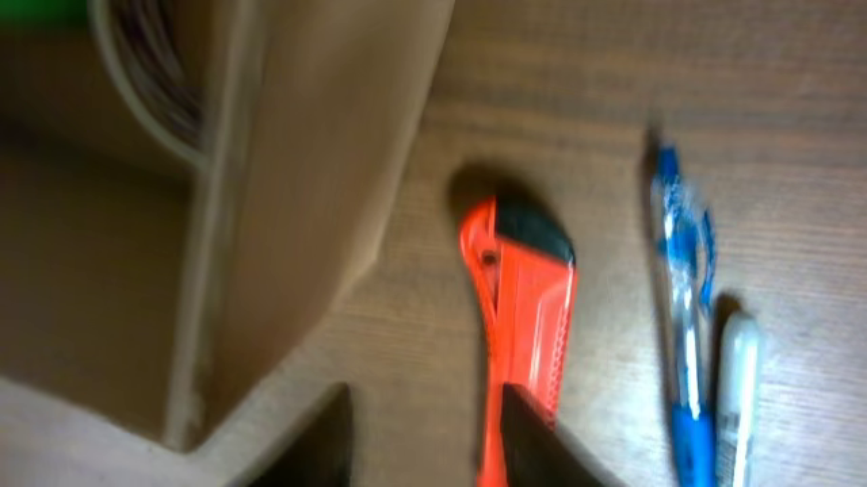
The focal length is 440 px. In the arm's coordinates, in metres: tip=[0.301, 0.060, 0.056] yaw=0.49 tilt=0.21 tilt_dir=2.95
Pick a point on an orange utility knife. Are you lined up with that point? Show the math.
Orange utility knife: at (516, 248)
Spot straight below the gripper: (461, 282)
Offset right in the image ≈ 0.018 m
Offset up in the image ≈ 0.020 m
Image right, in the arm's axes = (cos(yaw), sin(yaw)) = (cos(0.49), sin(0.49)) = (0.882, 0.471)
Image up, in the arm's axes = (-sin(yaw), cos(yaw)) = (-0.471, 0.882)
Move = offset right × image right + offset up × image up = 0.018 × (0.882, 0.471) + 0.020 × (-0.471, 0.882) = (0.006, 0.026) m
Target = tip + move = (0.301, 0.060) + (0.006, 0.026) = (0.307, 0.086) m
Distance to move = √(0.006² + 0.026²) = 0.027 m
Lined up (within 0.02 m)? 0.027 ≥ 0.02, so no
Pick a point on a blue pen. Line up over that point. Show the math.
Blue pen: at (684, 230)
Spot straight below the gripper: (461, 282)
Offset right in the image ≈ 0.069 m
Offset up in the image ≈ 0.025 m
Image right, in the arm's axes = (cos(yaw), sin(yaw)) = (cos(0.49), sin(0.49)) = (0.882, 0.471)
Image up, in the arm's axes = (-sin(yaw), cos(yaw)) = (-0.471, 0.882)
Move = offset right × image right + offset up × image up = 0.069 × (0.882, 0.471) + 0.025 × (-0.471, 0.882) = (0.049, 0.055) m
Target = tip + move = (0.301, 0.060) + (0.049, 0.055) = (0.350, 0.115) m
Distance to move = √(0.049² + 0.055²) = 0.074 m
Lined up before the move (within 0.02 m)? 0.074 ≥ 0.02, so no
